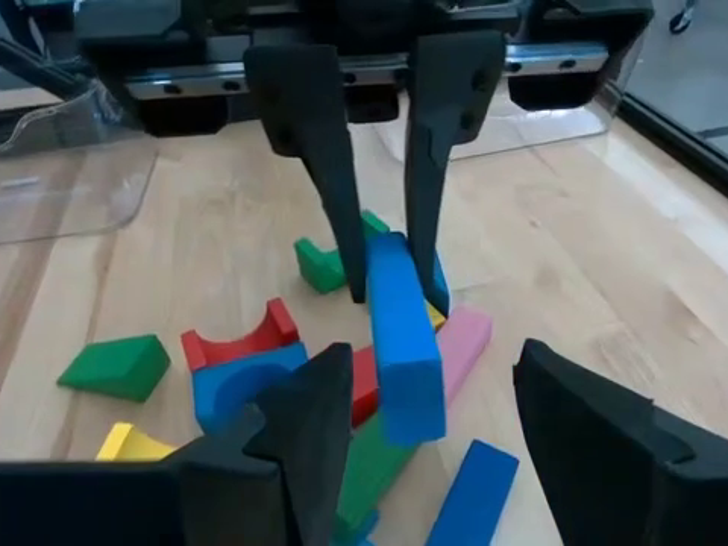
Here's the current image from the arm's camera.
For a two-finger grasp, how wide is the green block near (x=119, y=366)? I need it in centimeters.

3.1 cm.

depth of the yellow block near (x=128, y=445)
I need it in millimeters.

230 mm.

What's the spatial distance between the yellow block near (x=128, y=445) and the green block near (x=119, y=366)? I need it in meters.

0.055 m.

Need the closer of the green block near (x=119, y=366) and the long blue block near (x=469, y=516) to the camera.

The long blue block.

